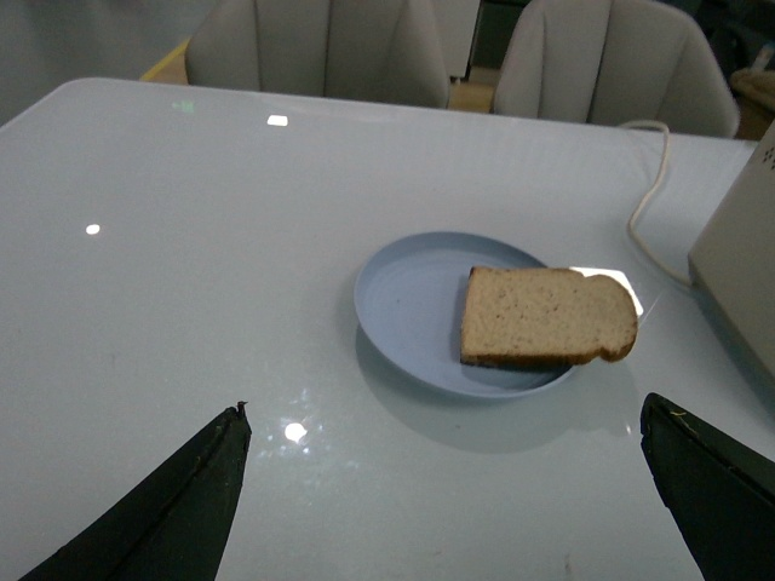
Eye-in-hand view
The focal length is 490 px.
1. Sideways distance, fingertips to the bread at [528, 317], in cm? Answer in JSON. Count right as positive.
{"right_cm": 10}
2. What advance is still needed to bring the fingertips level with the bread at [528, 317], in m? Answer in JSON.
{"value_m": 0.25}
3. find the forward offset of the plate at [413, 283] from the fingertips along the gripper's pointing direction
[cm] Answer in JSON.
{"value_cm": 32}
